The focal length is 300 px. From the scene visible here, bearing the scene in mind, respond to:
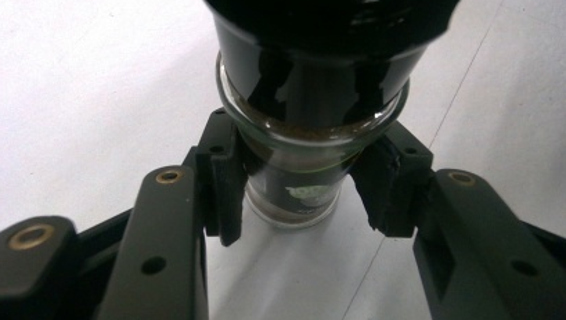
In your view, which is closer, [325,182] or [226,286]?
[325,182]

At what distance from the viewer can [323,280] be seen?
4.74 inches

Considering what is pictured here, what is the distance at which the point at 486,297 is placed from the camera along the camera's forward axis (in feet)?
0.112

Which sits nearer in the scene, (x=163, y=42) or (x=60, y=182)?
(x=60, y=182)

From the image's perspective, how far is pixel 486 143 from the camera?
149 mm

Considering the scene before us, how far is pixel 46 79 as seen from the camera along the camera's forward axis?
0.516 ft

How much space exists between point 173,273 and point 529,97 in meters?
0.199

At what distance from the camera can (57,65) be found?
0.161 m

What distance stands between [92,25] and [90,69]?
0.113 feet

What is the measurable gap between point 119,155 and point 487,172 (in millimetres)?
174

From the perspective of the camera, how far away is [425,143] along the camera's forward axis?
14.8cm

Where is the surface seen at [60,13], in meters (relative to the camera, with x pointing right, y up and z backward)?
(-0.134, 0.088, -0.178)

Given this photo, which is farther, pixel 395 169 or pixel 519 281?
pixel 395 169

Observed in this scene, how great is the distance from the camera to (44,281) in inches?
1.35

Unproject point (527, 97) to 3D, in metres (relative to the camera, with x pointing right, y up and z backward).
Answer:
(0.132, 0.034, -0.162)

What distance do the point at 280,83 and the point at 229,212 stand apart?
3.6cm

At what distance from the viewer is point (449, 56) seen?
17.3 centimetres

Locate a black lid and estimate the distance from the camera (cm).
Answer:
[325, 20], 3.2 cm

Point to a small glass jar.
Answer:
[298,197]
